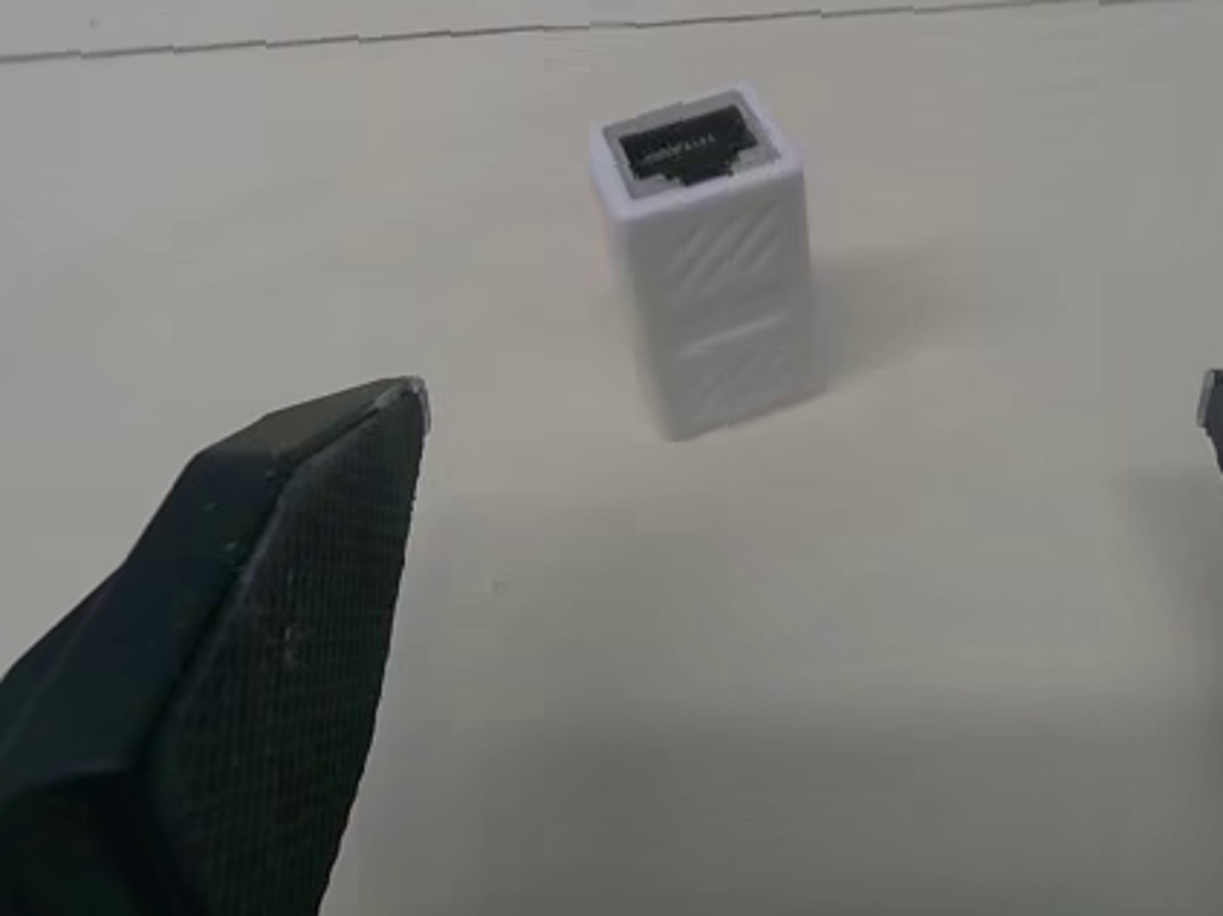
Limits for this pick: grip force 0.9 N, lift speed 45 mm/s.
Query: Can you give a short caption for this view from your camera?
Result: A small white network coupler stands upright on a pale surface between two dark gripper fingers.
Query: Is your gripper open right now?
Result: Yes, it's open.
Query: Could you tell me whether the white coupler near (x=698, y=267) would fit into a gap 1 cm wide? (Y/N)
Result: N
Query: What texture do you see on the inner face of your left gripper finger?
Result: It has a fine grid-like texture.
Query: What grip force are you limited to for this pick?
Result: The grip force is limited to 0.9 N.
